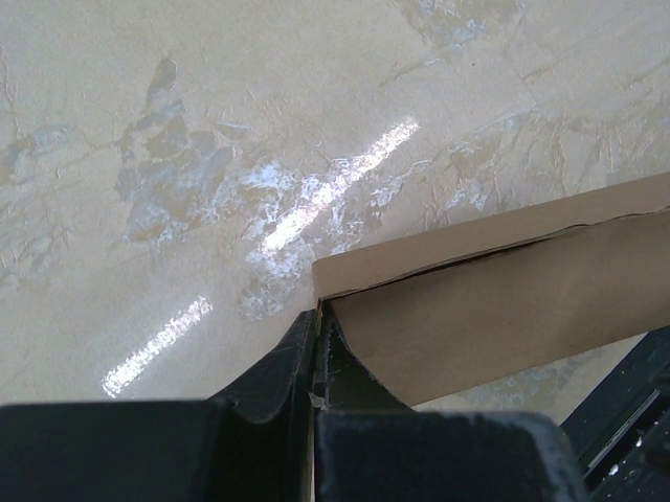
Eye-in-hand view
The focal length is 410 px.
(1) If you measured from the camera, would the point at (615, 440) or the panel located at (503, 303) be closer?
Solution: panel located at (503, 303)
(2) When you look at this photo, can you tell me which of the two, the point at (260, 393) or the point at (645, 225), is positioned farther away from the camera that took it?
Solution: point at (645, 225)
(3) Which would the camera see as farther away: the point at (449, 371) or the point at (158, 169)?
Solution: point at (158, 169)
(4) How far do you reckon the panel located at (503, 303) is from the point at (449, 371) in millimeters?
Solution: 34
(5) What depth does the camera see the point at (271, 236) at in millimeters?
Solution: 250
